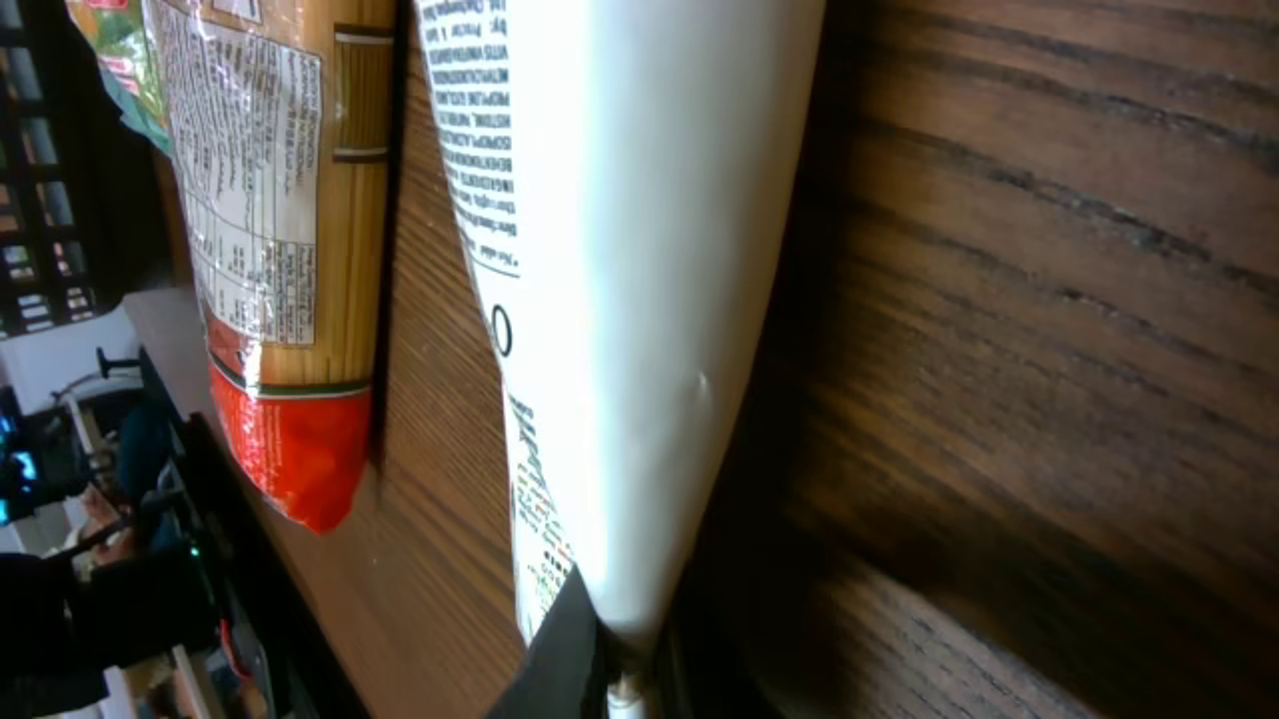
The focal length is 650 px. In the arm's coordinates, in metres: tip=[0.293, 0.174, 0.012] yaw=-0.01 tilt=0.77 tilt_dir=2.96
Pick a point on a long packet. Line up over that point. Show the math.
Long packet: pixel (272, 66)
Going straight down, the gripper lands at: (743, 519)
Offset right in the picture ≈ -0.117 m
Offset up in the picture ≈ 0.080 m
Picture right, in the arm's axes = (cos(yaw), sin(yaw)) = (cos(-0.01), sin(-0.01)) = (1.000, -0.010)
Picture up, in the arm's axes = (-sin(yaw), cos(yaw)) = (0.010, 1.000)
Move = offset right × picture right + offset up × picture up = -0.117 × (1.000, -0.010) + 0.080 × (0.010, 1.000) = (-0.116, 0.081) m
New position = tip + move = (0.293, 0.174) + (-0.116, 0.081) = (0.177, 0.255) m
Length of the move = √((-0.116)² + 0.081²) = 0.141 m
Lined up before moving (within 0.02 m)? 0.141 ≥ 0.02, so no
